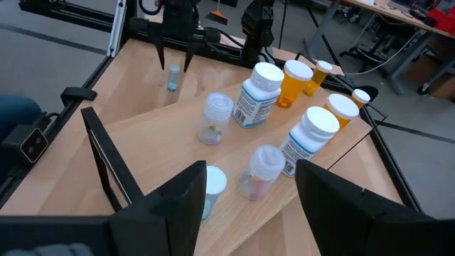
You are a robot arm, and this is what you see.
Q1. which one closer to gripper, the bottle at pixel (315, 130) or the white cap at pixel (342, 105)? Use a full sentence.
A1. Between the bottle at pixel (315, 130) and the white cap at pixel (342, 105), the end effector is closest to the bottle.

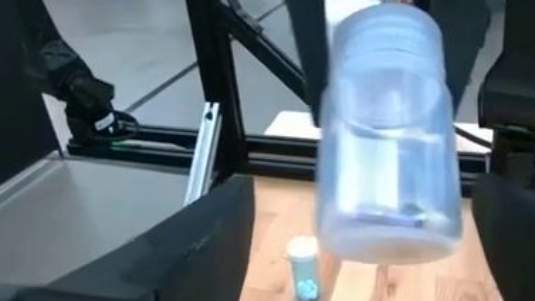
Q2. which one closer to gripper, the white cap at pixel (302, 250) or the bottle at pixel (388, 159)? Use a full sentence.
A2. Between the white cap at pixel (302, 250) and the bottle at pixel (388, 159), the end effector is closest to the bottle.

